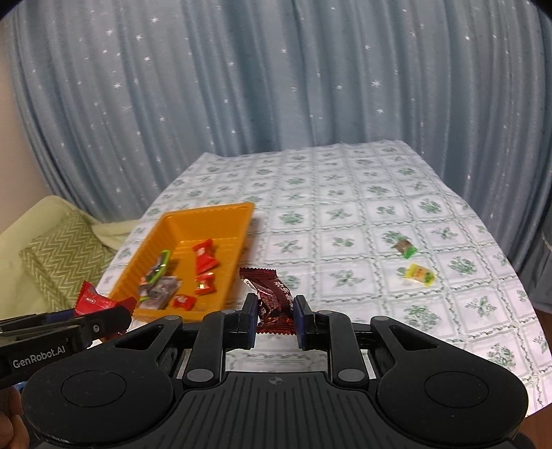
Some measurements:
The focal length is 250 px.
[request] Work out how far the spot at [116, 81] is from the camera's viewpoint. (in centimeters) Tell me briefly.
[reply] The camera sees the spot at [116, 81] at a depth of 76.8cm.
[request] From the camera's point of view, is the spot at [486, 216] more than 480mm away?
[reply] Yes.
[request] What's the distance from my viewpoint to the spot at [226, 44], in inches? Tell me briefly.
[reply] In camera coordinates, the spot at [226, 44] has a depth of 28.1in.
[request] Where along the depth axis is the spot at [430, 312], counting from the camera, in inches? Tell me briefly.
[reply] Along the camera's viewing axis, the spot at [430, 312] is 12.0in out.
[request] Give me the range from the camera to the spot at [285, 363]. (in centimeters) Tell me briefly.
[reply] Relative to the camera, the spot at [285, 363] sits at a depth of 30.0cm.
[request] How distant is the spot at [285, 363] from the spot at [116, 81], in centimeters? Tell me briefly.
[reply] The Euclidean distance from the spot at [116, 81] to the spot at [285, 363] measures 115.0cm.
